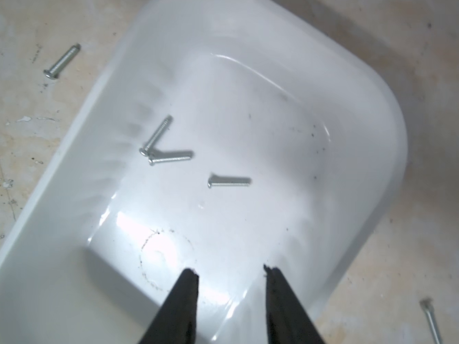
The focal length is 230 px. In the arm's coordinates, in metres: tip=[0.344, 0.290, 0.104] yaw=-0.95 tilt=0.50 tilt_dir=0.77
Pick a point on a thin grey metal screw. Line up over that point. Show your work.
Thin grey metal screw: pixel (52, 73)
Where the gripper would land: (228, 224)
Error right in the picture ≈ -0.153 m
Error up in the picture ≈ 0.117 m
Picture right, in the arm's axes = (cos(yaw), sin(yaw)) = (cos(-0.95), sin(-0.95)) = (0.582, -0.813)
Picture up, in the arm's axes = (-sin(yaw), cos(yaw)) = (0.813, 0.582)
Move = error right × picture right + error up × picture up = -0.153 × (0.582, -0.813) + 0.117 × (0.813, 0.582) = (0.006, 0.192) m
Goal = tip + move = (0.344, 0.290) + (0.006, 0.192) = (0.350, 0.482) m
Distance to move = √(0.006² + 0.192²) = 0.192 m
Lined up to begin with (within 0.02 m)? 0.192 ≥ 0.02, so no
